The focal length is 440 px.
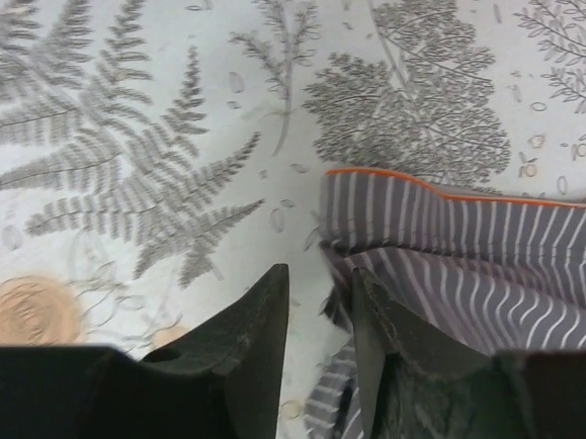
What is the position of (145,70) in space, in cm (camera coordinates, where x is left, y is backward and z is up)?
(6.0, -18.3, 6.1)

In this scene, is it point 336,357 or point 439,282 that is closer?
point 439,282

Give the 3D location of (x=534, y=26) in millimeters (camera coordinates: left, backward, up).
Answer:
(-112, -194, 89)

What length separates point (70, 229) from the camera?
0.603ft

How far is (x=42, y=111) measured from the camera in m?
0.181

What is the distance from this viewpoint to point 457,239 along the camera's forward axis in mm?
188

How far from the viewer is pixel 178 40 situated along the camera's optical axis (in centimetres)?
18.3

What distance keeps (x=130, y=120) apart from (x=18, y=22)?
5.6cm

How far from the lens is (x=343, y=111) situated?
190mm

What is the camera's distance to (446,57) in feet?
0.630

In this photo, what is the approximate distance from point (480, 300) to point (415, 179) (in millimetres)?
55

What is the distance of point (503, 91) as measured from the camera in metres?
0.195

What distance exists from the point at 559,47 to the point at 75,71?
21.3 centimetres

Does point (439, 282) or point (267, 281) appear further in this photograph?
point (439, 282)

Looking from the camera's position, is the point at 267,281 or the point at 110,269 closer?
the point at 267,281

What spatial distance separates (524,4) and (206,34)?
14.4cm

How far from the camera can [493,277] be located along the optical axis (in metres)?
0.176
